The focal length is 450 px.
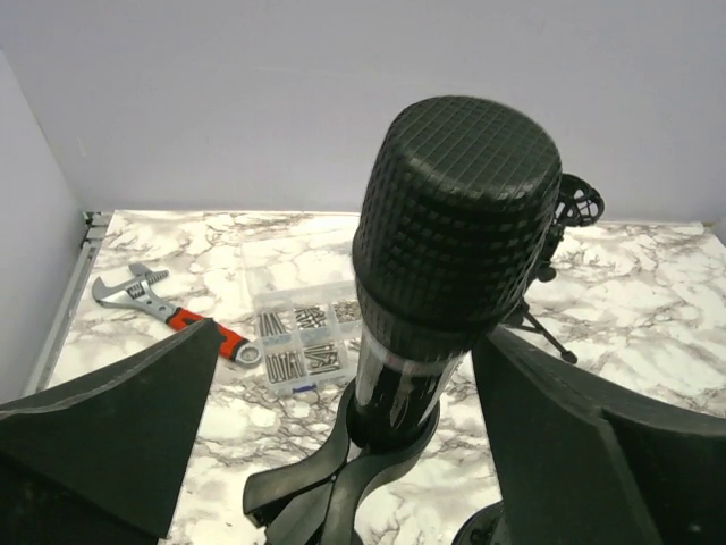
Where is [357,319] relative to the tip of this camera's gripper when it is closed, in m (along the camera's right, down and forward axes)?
(-0.005, 0.039, 0.471)

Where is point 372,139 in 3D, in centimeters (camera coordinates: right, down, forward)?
(1.0, -20.9, 66.9)

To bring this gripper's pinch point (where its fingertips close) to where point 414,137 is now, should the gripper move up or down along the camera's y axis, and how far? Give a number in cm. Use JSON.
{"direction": "up", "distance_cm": 4.9}

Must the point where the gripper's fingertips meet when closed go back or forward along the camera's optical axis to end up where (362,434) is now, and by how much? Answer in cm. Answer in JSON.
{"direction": "forward", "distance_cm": 3.7}

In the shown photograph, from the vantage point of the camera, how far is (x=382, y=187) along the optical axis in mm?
99

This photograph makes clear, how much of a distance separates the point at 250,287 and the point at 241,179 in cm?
18.3

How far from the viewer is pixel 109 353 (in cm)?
54.6

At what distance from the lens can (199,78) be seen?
57.3 centimetres

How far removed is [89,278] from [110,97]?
24.6 cm

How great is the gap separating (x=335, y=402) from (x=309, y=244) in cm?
26.9

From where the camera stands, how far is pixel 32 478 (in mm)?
67

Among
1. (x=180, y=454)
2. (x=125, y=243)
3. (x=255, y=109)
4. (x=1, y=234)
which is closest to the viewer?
(x=180, y=454)

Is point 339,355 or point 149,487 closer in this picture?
point 149,487

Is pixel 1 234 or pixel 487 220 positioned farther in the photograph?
pixel 1 234

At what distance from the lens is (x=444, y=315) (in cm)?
10.7

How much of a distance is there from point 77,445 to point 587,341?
27.35 inches

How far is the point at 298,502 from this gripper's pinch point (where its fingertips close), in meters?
0.077

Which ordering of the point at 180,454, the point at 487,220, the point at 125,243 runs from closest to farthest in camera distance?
the point at 487,220
the point at 180,454
the point at 125,243

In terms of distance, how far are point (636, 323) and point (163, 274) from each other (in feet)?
2.363

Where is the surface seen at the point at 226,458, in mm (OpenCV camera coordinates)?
(-154, 198, 486)

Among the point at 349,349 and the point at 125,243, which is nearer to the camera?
the point at 349,349

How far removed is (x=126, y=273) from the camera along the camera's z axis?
24.60 inches

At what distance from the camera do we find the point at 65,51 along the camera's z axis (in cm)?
52.9

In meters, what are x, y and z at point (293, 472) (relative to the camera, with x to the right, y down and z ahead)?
(-0.029, 0.079, 0.179)

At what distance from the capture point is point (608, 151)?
2.404ft

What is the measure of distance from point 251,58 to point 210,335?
51.9cm

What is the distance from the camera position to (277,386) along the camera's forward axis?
51.6 cm
